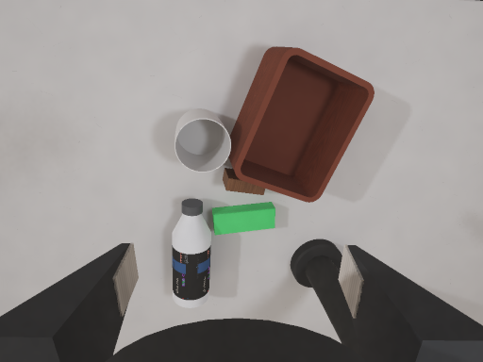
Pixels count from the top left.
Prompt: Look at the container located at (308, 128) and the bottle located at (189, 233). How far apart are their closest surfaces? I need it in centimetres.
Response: 7

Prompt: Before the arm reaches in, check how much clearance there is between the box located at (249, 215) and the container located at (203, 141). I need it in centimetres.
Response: 9

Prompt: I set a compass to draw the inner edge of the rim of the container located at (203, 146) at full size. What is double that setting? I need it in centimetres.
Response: 7

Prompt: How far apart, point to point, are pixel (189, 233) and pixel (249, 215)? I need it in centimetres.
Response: 9

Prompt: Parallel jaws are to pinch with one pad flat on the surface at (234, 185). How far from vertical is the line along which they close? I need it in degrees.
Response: 1

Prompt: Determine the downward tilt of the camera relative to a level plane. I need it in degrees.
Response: 65

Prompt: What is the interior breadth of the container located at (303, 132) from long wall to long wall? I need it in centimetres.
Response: 11

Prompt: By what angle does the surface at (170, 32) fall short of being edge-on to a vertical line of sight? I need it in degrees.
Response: 90

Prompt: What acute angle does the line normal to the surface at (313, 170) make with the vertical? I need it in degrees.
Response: 90

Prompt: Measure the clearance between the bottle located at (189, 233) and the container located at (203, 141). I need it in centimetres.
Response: 6

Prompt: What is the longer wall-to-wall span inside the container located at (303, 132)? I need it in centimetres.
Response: 15

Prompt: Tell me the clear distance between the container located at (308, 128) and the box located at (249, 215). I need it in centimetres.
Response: 4

